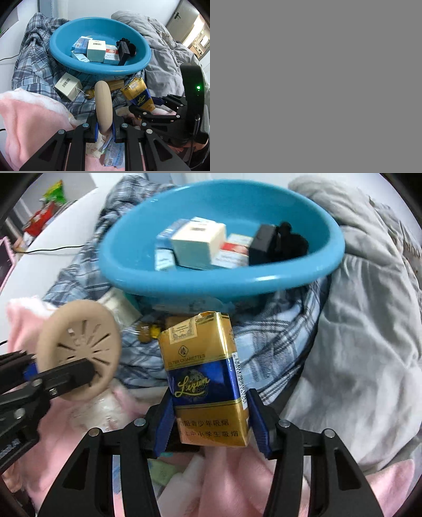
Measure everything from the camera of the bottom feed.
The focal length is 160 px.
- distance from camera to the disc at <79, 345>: 86 millimetres
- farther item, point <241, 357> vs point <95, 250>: Point <95, 250>
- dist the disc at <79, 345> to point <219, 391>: 101 millimetres
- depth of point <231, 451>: 138 millimetres
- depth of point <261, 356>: 151 millimetres
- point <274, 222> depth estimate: 228 millimetres
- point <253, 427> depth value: 91 millimetres
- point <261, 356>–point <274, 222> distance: 278 millimetres
